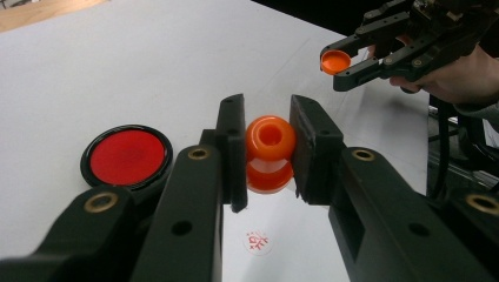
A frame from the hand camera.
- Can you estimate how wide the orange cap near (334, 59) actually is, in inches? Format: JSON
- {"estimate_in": 1.0}
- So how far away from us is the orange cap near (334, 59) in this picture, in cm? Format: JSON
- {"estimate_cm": 24.1}
